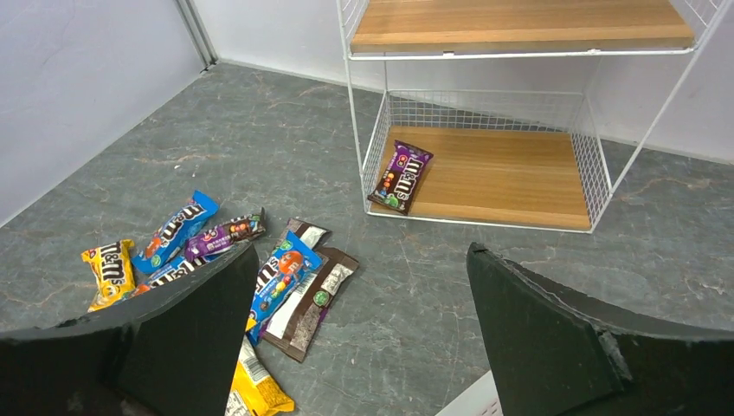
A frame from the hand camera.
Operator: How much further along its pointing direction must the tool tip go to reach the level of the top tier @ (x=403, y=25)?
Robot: 29.6 cm
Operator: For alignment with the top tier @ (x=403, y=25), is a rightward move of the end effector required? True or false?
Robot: True
